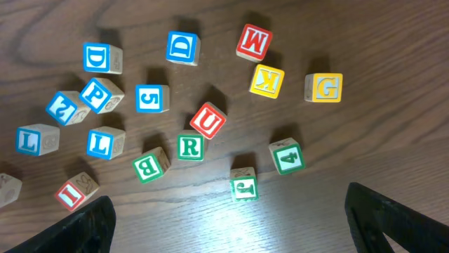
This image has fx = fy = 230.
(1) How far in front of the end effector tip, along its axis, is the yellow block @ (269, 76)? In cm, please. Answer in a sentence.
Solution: The along-axis distance from the fingertips to the yellow block @ (269, 76) works out to 17 centimeters.
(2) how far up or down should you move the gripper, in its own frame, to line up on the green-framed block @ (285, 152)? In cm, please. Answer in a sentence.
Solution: The TCP, moving up or down in the gripper's own frame to center on the green-framed block @ (285, 152), needs to go 6 centimeters down.
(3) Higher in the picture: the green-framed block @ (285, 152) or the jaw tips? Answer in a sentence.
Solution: The green-framed block @ (285, 152) is higher in the picture.
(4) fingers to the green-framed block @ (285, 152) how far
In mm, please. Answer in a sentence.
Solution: The distance separating the green-framed block @ (285, 152) from the fingertips is 171 millimeters.
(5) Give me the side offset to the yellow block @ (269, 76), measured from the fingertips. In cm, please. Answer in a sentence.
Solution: For the fingers to line up with the yellow block @ (269, 76), the hand should shift 5 centimeters right.
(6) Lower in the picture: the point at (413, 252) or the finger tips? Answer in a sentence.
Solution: In the picture, the point at (413, 252) appears lower than the finger tips.
